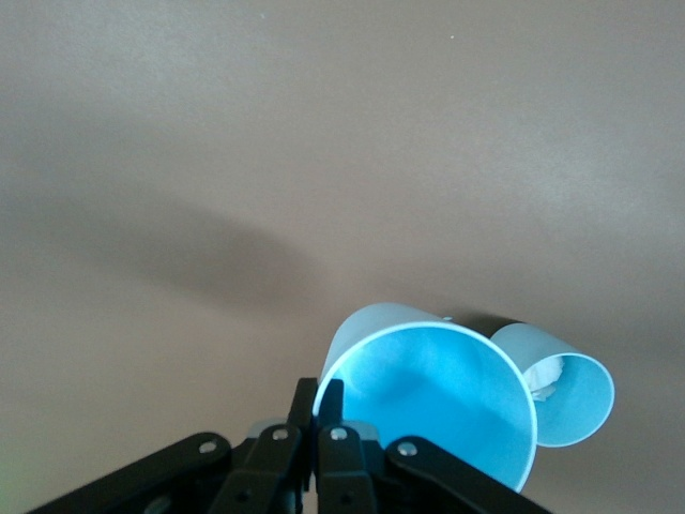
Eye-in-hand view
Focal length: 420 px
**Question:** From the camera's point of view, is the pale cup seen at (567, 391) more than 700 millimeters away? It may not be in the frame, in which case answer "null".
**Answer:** No.

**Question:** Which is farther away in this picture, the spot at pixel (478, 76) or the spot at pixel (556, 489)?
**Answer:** The spot at pixel (556, 489).

